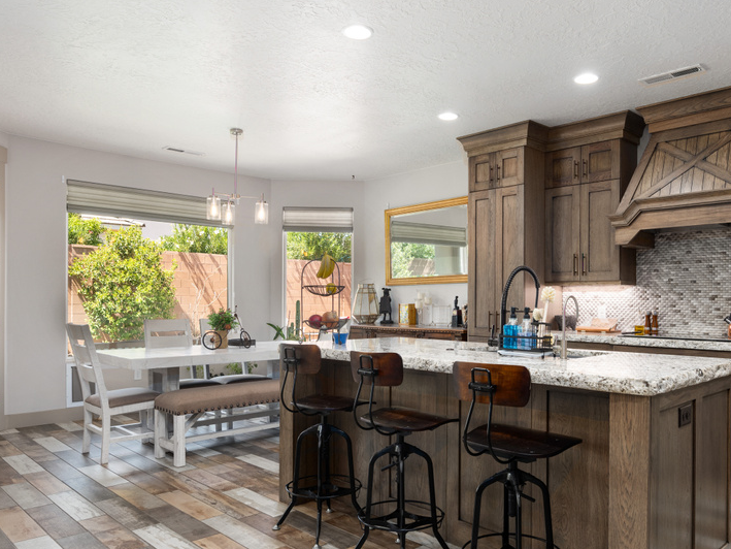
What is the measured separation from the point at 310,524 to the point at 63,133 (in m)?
4.53

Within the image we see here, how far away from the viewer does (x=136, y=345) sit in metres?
6.62

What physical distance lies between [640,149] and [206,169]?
488 centimetres

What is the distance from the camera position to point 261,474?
4135 mm

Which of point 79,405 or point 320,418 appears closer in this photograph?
point 320,418

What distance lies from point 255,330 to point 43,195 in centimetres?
270

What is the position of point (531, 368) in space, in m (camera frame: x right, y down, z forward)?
(0.65, 0.37, 2.21)

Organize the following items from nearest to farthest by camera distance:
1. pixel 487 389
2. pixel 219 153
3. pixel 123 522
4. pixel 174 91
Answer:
pixel 487 389
pixel 123 522
pixel 174 91
pixel 219 153

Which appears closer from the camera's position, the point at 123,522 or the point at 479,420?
the point at 479,420

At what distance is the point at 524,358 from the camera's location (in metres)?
2.53

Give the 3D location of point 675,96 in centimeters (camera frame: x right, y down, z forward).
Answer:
(231, -132, 420)

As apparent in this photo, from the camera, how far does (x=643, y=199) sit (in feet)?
14.3

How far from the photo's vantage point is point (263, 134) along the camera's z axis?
558cm

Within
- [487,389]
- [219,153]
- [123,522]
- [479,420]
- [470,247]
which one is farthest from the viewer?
[219,153]

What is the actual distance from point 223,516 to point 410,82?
3054mm

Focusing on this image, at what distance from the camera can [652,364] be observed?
7.48 feet

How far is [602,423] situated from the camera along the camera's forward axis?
2.21m

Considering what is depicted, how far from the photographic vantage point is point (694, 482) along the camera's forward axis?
2.21 meters

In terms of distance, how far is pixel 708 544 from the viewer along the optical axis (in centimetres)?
230

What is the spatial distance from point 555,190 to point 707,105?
4.57 ft

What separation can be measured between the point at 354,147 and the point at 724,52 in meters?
3.41

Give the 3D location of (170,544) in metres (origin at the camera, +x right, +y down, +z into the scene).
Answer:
(-0.97, 1.36, 2.94)
